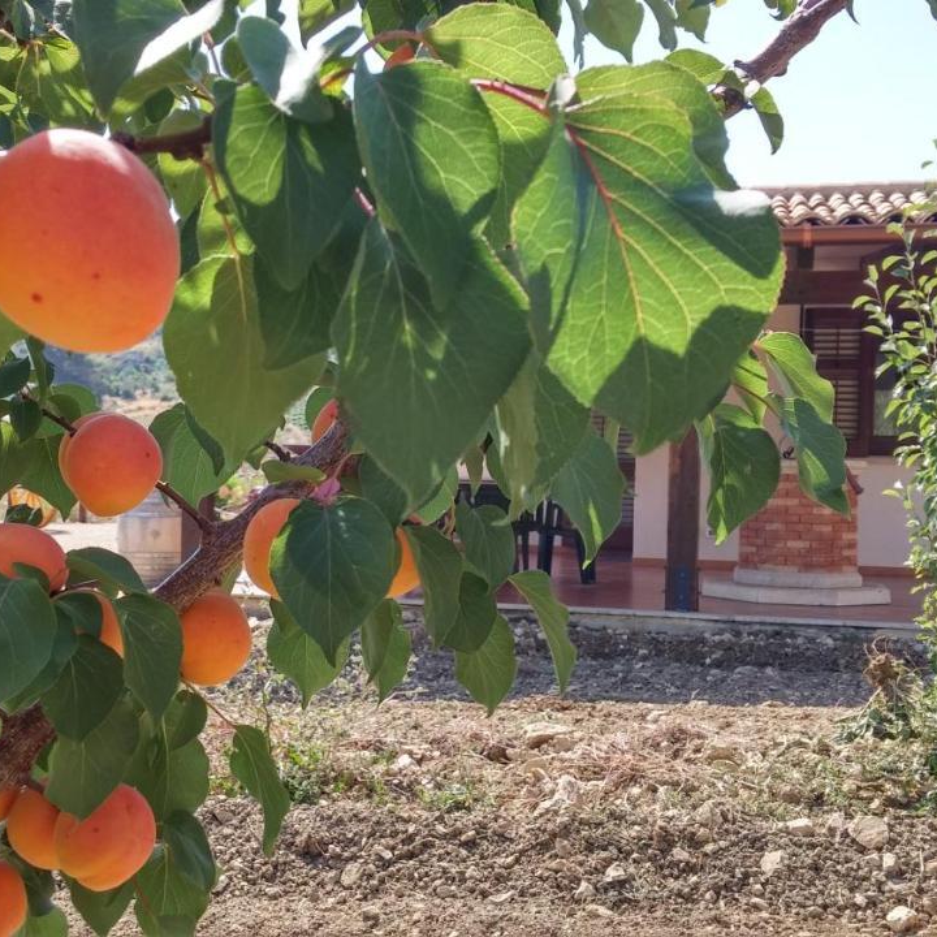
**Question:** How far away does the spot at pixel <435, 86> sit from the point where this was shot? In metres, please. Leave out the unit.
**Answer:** 0.335

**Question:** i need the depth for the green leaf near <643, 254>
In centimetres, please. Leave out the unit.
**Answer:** 33.2

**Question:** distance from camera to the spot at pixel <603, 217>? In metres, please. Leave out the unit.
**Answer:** 0.333

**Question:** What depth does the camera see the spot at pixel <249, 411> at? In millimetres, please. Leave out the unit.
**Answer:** 360

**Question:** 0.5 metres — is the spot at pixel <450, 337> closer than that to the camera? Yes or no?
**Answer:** Yes

